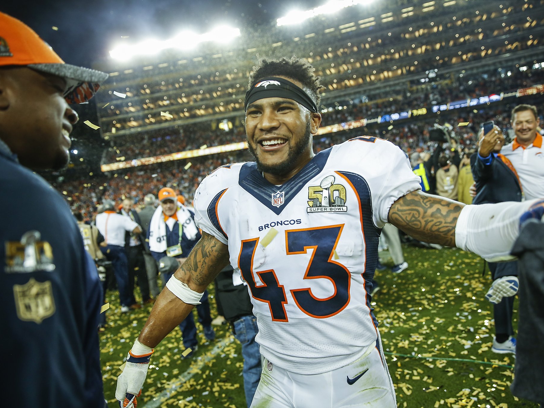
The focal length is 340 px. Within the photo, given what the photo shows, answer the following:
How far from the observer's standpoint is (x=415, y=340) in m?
4.59

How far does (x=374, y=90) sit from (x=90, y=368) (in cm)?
4736

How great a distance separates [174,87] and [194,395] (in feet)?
168

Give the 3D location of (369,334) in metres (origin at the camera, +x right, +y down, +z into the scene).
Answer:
(0.54, 0.72, 1.84)

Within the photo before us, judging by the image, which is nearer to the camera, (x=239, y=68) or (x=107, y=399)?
(x=107, y=399)

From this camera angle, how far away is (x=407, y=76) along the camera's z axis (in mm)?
41279

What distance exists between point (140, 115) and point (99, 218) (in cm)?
4841

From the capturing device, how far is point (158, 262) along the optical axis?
6679mm

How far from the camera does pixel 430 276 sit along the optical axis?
275 inches

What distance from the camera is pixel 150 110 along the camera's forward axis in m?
51.7

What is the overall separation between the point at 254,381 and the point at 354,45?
45.8 meters

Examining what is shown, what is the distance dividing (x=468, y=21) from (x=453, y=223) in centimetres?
4750

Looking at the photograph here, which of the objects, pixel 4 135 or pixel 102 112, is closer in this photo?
pixel 4 135

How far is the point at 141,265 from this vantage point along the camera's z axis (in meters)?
8.00

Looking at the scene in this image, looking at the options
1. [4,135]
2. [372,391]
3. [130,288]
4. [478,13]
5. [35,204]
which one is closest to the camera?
[35,204]

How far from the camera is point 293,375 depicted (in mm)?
1832

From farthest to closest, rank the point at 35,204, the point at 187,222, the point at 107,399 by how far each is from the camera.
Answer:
the point at 187,222, the point at 107,399, the point at 35,204

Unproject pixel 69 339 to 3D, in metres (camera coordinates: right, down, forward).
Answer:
(-0.56, 0.37, 0.94)

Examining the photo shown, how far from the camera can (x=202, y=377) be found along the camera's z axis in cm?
459

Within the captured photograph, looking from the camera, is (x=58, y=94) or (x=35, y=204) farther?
(x=58, y=94)

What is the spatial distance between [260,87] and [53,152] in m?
1.28

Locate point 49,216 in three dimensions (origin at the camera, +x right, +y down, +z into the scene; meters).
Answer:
(-0.60, 0.04, 0.93)

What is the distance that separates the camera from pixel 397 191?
5.64 feet
